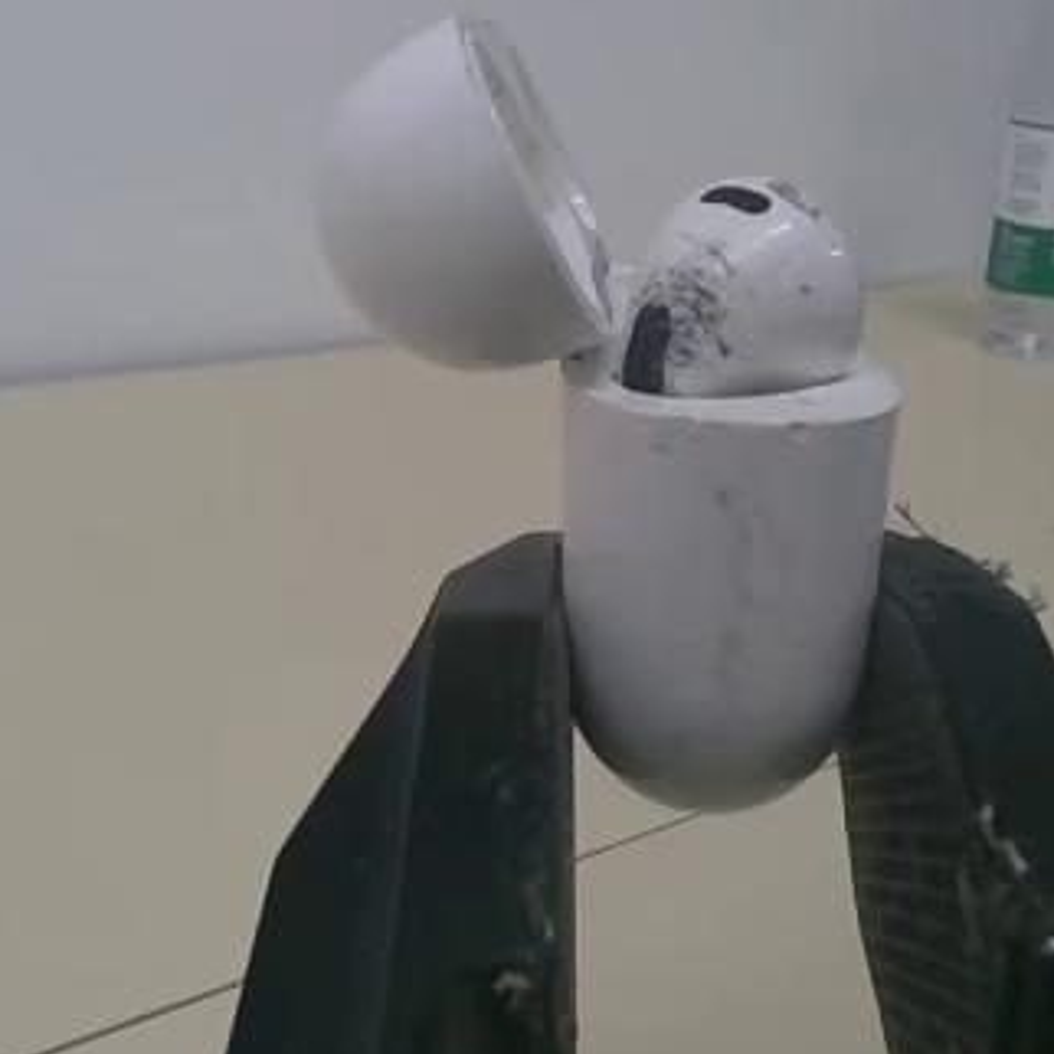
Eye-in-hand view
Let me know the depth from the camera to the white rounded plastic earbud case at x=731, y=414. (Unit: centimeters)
7.2 cm

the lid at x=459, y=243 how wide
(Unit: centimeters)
1.5 cm

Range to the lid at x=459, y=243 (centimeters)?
7.0 cm

